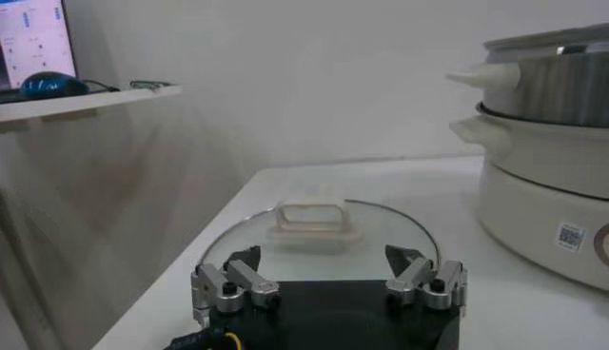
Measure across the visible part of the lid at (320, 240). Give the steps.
True size: about 28.7 cm
Opposite edges: (214, 243), (432, 238)
Apparent size = sqrt((432 - 214)^2 + (243 - 238)^2) = 218 px
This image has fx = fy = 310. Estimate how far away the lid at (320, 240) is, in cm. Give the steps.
Depth = focal length * true size / apparent size = 310 * 28.7 / 218 = 40.8 cm
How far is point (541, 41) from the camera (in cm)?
25.5
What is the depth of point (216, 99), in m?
0.713
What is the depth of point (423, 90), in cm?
64.1
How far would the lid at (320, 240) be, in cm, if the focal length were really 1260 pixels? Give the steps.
Depth = focal length * true size / apparent size = 1260 * 28.7 / 218 = 165.9 cm
